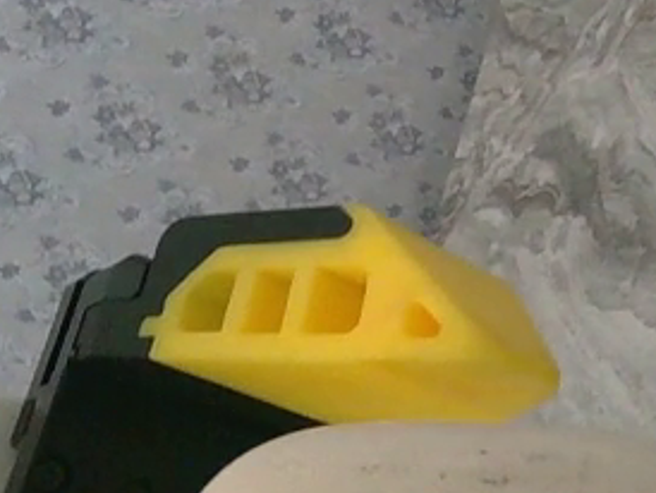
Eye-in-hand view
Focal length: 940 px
depth from camera for point x=599, y=142
In centimeters, please. Digits only.
Answer: 52.3
what is distance of point x=56, y=465 to the camera
In centimeters, please. Digits only.
Answer: 16.6
Work out how far point x=56, y=465 is from point x=484, y=240. In centimeters, please. Digits only.
Answer: 48.1
What is the direct line distance between point x=247, y=128 and point x=520, y=223 (centimeters)? Digits only.
Answer: 22.4
Which of point x=520, y=223 or point x=482, y=8 is the shorter distance from the camera?
Answer: point x=520, y=223
Say the depth of point x=13, y=89. In centimeters, please. Digits only.
Answer: 64.9
What's the camera depth reading for point x=247, y=128 (centimeters)? Digits only.
Answer: 69.7
